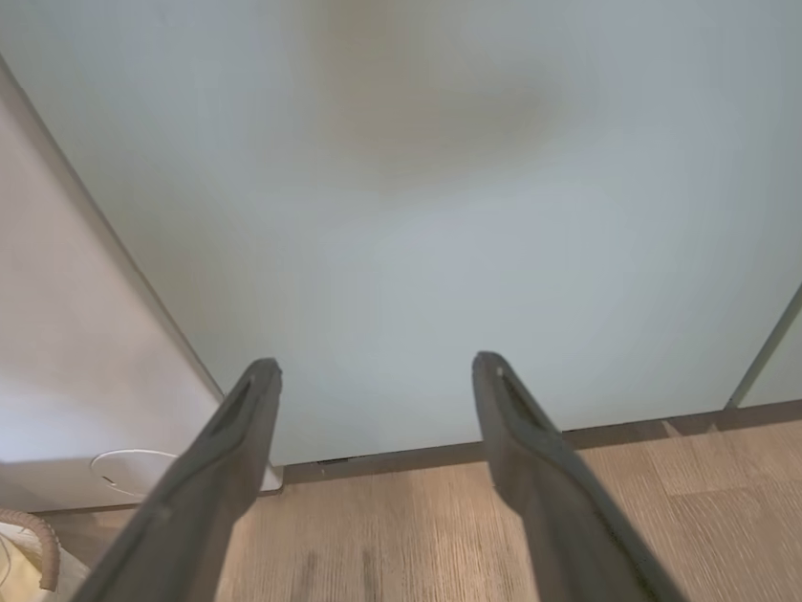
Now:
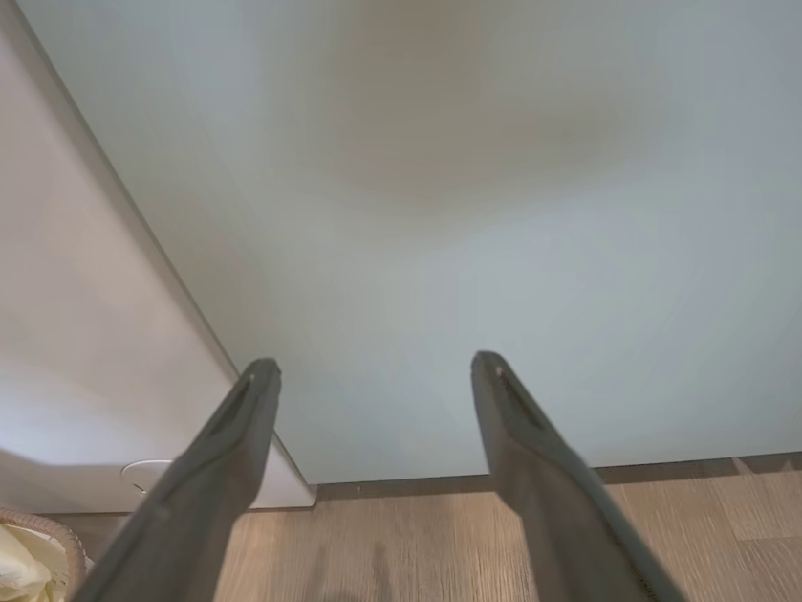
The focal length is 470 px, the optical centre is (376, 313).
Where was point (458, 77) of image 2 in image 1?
[380, 86]
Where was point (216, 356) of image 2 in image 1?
[181, 349]
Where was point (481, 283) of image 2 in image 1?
[416, 267]
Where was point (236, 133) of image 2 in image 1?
[188, 137]
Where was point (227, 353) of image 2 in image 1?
[191, 345]
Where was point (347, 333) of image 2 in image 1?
[300, 317]
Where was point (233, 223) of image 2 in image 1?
[189, 218]
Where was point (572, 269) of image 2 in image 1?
[494, 251]
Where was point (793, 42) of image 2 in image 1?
[658, 51]
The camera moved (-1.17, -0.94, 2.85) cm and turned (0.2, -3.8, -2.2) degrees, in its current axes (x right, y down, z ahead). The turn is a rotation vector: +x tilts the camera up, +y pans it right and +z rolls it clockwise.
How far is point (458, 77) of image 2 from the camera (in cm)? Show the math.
Same point in image 1: (380, 86)
Lens distortion: small
Without the rotation = (380, 86) rotated by (-0.2, 3.8, 2.2) degrees = (420, 88)
Shift in x = 420 - 458 = -38 px
Pixels from centre = 420 - 376 = 44 px
Depth = (focal length * move right - pixels from centre * move ahead) / shift = (470 * (-1.17) - 44 * 2.85) / (-38) = (-549.9 - 125.4) / (-38) = -675.3 / (-38) = 17.8 cm
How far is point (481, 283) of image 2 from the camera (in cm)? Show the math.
Same point in image 1: (416, 267)
Lens distortion: small
Without the rotation = (416, 267) rotated by (-0.2, 3.8, 2.2) degrees = (449, 270)
Shift in x = 449 - 481 = -32 px
Pixels from centre = 449 - 376 = 73 px
Depth = (focal length * move right - pixels from centre * move ahead) / shift = (470 * (-1.17) - 73 * 2.85) / (-32) = (-549.9 - 208.05) / (-32) = -757.95 / (-32) = 23.7 cm
